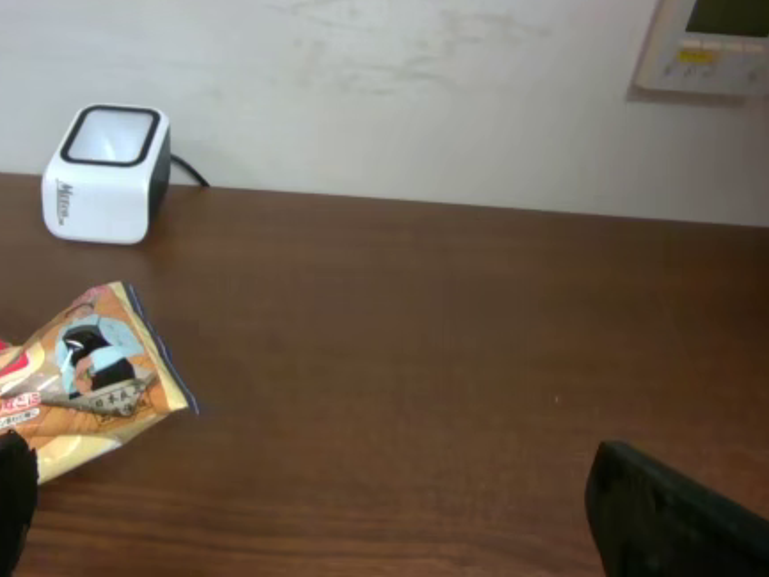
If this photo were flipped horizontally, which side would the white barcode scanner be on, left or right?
Right
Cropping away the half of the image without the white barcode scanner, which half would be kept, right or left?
Left
